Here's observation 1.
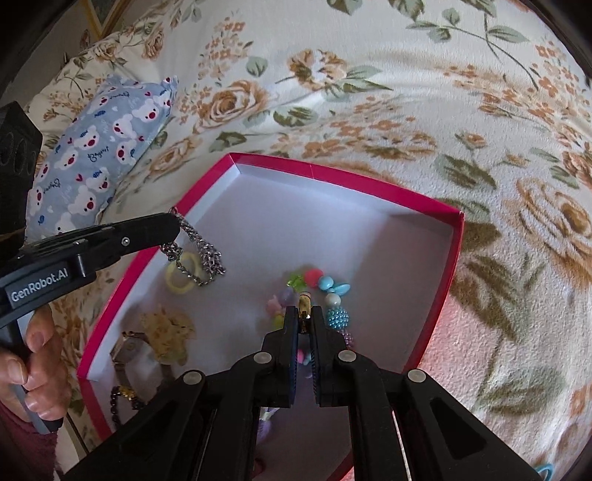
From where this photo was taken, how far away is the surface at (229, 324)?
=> 0.141 meters
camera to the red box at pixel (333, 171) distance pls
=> 0.158 meters
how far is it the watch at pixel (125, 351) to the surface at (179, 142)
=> 0.437 meters
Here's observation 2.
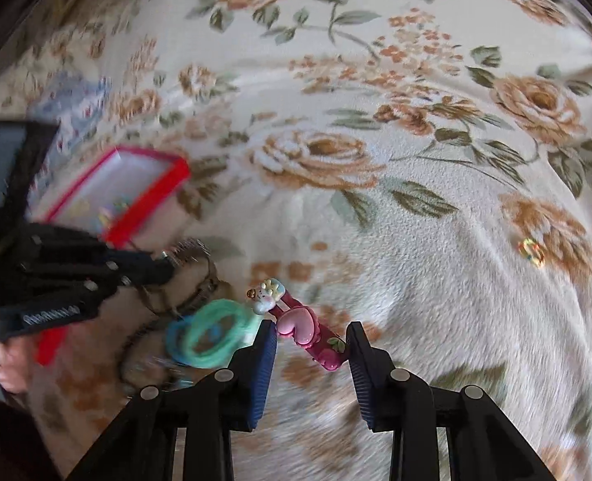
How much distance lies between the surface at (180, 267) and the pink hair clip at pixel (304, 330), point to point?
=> 0.137 meters
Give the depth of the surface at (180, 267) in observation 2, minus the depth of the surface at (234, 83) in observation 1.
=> -0.139 meters
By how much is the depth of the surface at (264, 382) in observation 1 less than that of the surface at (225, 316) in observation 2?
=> 0.082 meters
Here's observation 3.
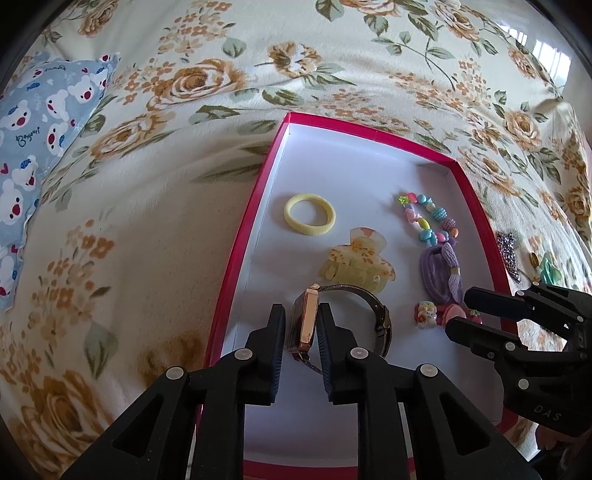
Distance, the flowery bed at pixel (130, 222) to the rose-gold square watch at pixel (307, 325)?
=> 0.193 meters
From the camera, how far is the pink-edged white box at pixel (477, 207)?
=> 0.180 meters
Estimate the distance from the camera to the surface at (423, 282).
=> 0.155 meters
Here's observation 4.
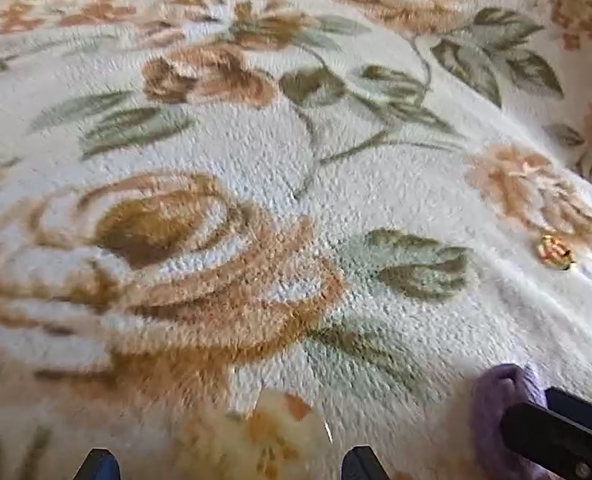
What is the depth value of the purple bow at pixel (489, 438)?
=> 0.138 meters
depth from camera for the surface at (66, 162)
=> 0.184 meters
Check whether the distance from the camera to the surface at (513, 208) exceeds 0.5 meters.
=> No
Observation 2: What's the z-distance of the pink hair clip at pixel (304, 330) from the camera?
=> 0.108 meters
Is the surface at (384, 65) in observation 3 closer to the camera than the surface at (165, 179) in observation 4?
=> No
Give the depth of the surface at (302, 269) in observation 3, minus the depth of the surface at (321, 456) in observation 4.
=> 0.025 meters
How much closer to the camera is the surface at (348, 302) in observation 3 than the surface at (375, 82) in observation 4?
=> 0.183 meters
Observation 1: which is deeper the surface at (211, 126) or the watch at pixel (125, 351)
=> The surface at (211, 126)
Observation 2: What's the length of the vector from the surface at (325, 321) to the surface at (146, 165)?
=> 0.324 meters
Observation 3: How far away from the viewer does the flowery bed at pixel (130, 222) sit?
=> 0.175 meters
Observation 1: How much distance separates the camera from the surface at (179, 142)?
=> 0.401 meters
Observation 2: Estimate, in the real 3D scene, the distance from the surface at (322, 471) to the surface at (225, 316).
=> 0.110 meters
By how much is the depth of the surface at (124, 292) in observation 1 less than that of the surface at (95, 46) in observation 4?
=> 0.096 meters
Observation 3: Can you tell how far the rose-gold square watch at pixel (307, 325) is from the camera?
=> 0.107 meters
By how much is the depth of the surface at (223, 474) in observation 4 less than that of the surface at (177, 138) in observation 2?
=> 0.261 meters
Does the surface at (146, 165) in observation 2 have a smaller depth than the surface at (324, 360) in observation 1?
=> No
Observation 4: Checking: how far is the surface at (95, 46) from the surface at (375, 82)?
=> 0.200 meters
